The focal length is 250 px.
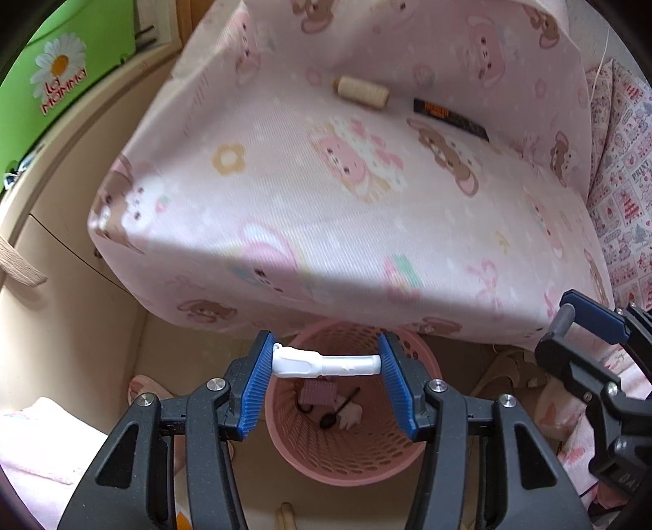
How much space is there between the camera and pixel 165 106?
11.9cm

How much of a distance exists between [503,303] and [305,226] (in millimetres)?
131

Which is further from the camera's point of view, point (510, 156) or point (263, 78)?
point (510, 156)

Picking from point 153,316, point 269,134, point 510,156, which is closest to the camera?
point 269,134

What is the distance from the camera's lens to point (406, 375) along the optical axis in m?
0.082

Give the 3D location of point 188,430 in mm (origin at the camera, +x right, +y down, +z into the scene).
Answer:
(-39, 45, 52)

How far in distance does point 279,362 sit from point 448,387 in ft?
0.252

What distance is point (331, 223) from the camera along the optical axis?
0.135 metres

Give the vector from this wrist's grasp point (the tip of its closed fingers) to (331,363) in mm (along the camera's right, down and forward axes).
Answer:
(4, 9, -14)

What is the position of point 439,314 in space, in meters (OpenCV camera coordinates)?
(0.067, 0.024, 0.134)

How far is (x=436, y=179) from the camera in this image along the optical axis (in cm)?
16.5

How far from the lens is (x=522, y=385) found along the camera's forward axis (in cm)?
49.6

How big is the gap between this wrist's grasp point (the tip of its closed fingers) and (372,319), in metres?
0.033

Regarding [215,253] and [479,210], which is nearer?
[215,253]

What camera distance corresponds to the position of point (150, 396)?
0.064m

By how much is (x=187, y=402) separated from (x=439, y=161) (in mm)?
223

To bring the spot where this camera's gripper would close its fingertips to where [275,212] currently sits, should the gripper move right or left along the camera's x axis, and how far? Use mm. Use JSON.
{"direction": "left", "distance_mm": 27}

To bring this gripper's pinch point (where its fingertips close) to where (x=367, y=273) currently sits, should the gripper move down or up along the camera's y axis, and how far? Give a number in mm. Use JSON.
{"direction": "up", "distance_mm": 34}

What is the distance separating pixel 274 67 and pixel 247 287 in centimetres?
20.5

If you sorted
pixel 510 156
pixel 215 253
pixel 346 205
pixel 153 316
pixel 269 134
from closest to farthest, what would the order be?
1. pixel 215 253
2. pixel 346 205
3. pixel 269 134
4. pixel 510 156
5. pixel 153 316

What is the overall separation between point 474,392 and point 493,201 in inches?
21.67

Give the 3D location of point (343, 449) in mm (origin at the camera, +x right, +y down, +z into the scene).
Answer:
(32, 297, 343)

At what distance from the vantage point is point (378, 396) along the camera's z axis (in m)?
0.465

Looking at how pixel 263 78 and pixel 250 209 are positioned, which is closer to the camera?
pixel 250 209

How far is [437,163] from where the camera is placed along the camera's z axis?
17.4 centimetres

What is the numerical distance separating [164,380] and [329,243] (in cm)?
53.4

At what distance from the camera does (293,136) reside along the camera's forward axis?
0.164 meters
